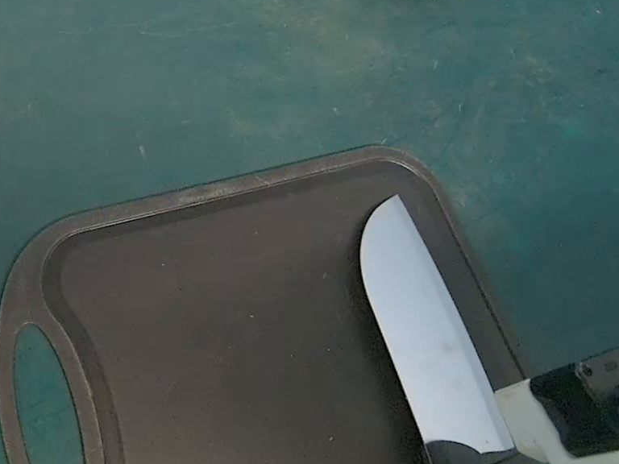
What's the range from the camera to the board @ column 227, row 391? Answer in metres.
0.307 metres
Give me the range from the camera to the blade @ column 421, row 332. Answer in metres.
0.365 metres
Tell me the distance between the board @ column 227, row 391 and the blade @ column 421, row 332. Answer in metres.
0.123 metres
Given the spot at pixel column 180, row 14 and the spot at pixel column 573, row 17, return the one closer to the camera.
the spot at pixel column 180, row 14
Camera-to-spot at pixel column 256, row 314 range? Answer in metres.
0.327 metres
How far would I have to move to get from the spot at pixel column 180, row 14 to the spot at pixel column 317, row 335 in a straight line? Answer in metres.
0.218 metres
At what distance from the camera does the spot at pixel column 317, row 335 appear? Answer in metres.
0.342 metres
Distance between the spot at pixel column 310, row 405 and the spot at pixel column 256, row 314 please
Answer in metres.
0.054 metres
